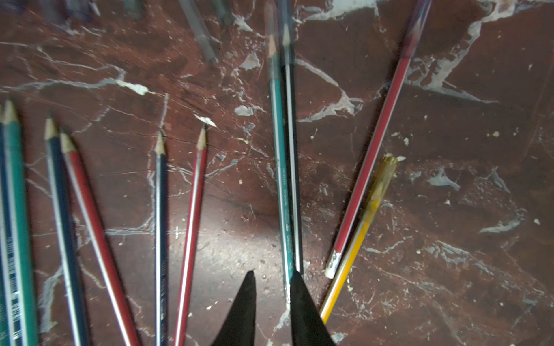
Report the distance the teal pencil at x=272, y=31 lies ahead of the fingertips along the gripper's heading. Answer in mm. Number only.
96

Compute the left/right, up/down and forward/back components of the move to the red pencil at x=76, y=169, in the hand frame. Answer in mm. Number only. Positive means right and down and forward.
(-135, -29, 55)

Question for the scene: gripper goes 71 mm ahead in its facing direction — is the dark pencil at x=160, y=246 still beyond it?
no

Horizontal and vertical move so the jaws point at the teal pencil at x=272, y=31 in mm? Number only. Count right and down as positive.
(-1, -108)

Determine if the dark pencil at x=160, y=246 is positioned left of the end effector.
yes

